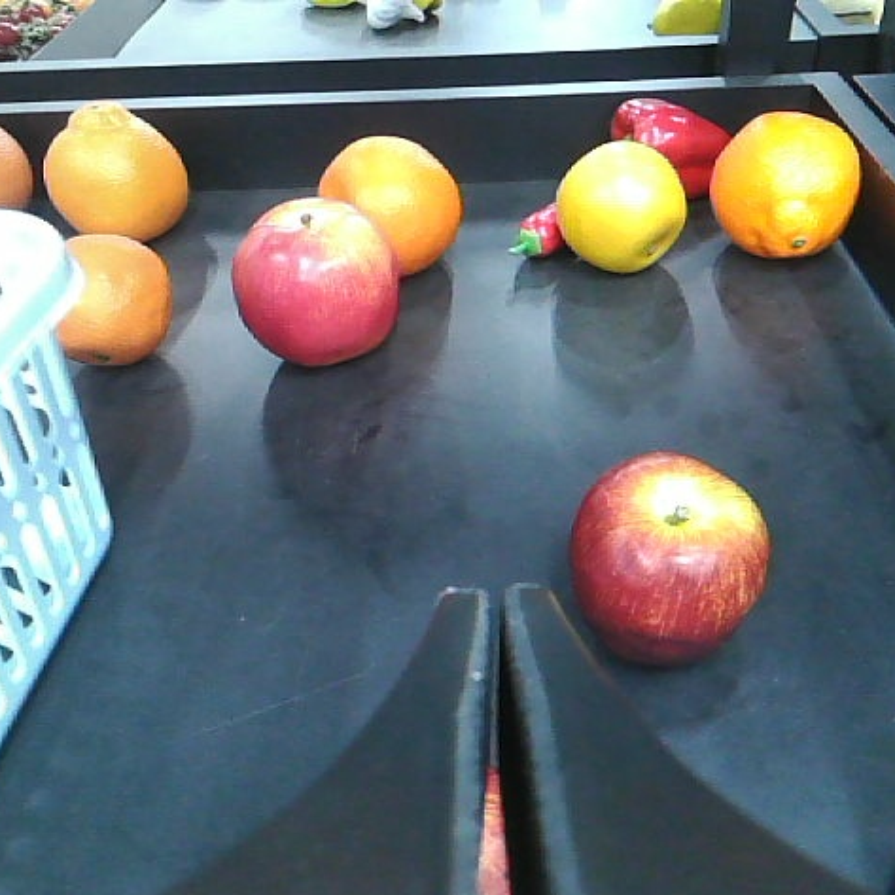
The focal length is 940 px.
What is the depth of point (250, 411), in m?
0.540
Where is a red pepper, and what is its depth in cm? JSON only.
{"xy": [670, 133], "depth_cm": 69.6}
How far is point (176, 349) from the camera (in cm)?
59.6
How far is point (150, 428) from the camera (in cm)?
53.2
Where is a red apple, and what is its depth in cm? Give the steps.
Location: (670, 553)
Edge pixels: (600, 635), (729, 479)
Span in the image = √((729 - 600)² + (635 - 479)²) = 202 px
True span ≈ 7.7 cm
Distance = focal length · true span / span in the image = 940 · 7.7 / 202 = 35.8 cm
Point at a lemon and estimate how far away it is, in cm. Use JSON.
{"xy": [621, 207], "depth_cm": 59.4}
